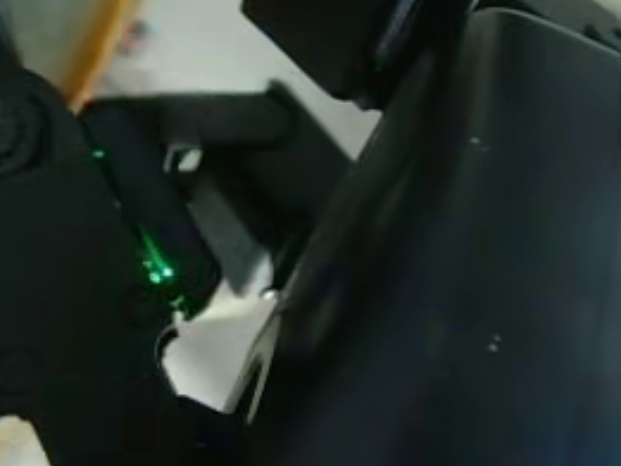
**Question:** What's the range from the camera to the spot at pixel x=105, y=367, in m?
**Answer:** 0.069 metres

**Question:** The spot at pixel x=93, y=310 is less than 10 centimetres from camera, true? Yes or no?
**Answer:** Yes

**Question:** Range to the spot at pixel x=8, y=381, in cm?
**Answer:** 6.8 centimetres

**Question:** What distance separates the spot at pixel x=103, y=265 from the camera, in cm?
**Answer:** 7.1 centimetres

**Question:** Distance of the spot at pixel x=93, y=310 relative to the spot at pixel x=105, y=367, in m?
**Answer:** 0.006 metres

